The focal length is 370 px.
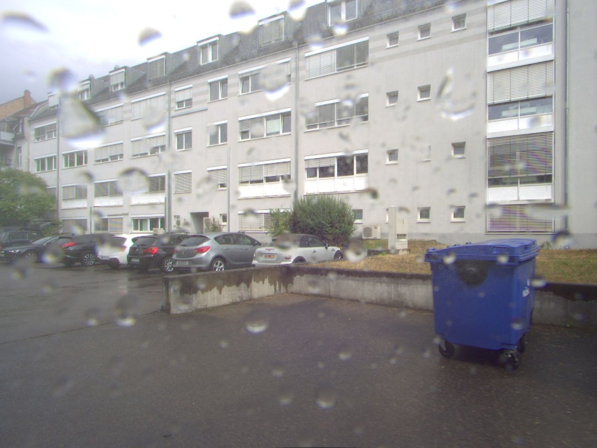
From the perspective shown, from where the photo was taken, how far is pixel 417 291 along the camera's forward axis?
680cm

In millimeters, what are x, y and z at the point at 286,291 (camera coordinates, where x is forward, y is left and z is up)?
(8719, 283, -1540)

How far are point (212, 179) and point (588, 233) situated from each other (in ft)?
72.6

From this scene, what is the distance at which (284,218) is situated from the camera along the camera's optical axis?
2134 cm

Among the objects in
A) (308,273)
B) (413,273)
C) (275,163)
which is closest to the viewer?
(413,273)

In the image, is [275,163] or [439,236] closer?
[439,236]

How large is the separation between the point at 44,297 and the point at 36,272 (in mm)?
6507

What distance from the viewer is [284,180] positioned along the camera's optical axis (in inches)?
927

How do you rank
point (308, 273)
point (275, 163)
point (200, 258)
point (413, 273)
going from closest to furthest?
1. point (413, 273)
2. point (308, 273)
3. point (200, 258)
4. point (275, 163)

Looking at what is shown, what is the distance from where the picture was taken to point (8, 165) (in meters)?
40.4

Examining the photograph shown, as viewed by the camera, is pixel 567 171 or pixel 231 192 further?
pixel 231 192

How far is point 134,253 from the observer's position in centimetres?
1381

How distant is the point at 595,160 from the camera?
593 inches

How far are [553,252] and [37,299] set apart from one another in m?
15.8

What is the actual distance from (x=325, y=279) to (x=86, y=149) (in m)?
34.7

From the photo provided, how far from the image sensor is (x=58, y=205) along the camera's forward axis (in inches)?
1476

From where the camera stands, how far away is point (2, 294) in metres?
9.33

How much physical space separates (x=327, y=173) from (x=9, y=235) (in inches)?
760

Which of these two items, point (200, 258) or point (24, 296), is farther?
point (200, 258)

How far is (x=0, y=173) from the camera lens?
3324 centimetres

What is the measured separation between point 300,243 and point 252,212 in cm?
1371

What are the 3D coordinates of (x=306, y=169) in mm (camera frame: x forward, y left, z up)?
(22715, -528, 3239)

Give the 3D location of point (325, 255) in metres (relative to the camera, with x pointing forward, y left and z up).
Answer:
(12.33, -0.93, -1.02)
